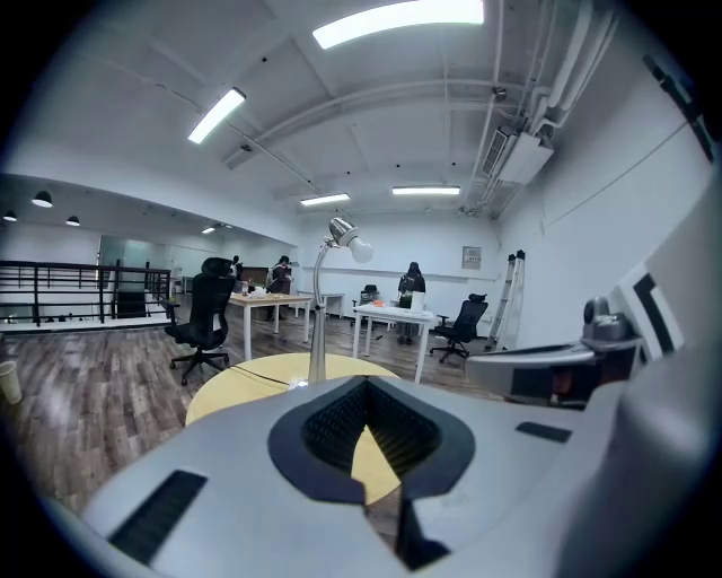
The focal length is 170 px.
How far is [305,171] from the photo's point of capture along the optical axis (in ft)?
10.864

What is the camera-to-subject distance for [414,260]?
4.220 meters

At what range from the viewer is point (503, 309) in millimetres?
2792

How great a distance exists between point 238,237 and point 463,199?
7.908 meters

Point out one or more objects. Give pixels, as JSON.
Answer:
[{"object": "lamp", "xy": [320, 304]}]

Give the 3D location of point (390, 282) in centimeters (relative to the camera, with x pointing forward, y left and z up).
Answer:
(447.2, -71.9, 20.7)

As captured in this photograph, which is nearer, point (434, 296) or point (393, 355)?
point (393, 355)

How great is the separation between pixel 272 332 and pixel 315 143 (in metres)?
3.623

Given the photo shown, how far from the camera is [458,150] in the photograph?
2.195 m

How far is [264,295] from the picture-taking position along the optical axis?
217.7 cm

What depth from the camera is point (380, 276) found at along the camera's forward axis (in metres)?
4.564

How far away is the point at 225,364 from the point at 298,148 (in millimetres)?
3773

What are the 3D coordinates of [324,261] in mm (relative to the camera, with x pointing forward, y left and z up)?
(5095, 1209, 898)

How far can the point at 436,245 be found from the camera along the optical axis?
13.236ft

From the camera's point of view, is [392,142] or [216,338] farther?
[392,142]

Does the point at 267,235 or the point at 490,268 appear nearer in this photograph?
the point at 490,268

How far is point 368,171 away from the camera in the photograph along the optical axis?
3180 mm

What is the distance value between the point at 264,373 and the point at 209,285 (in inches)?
49.17
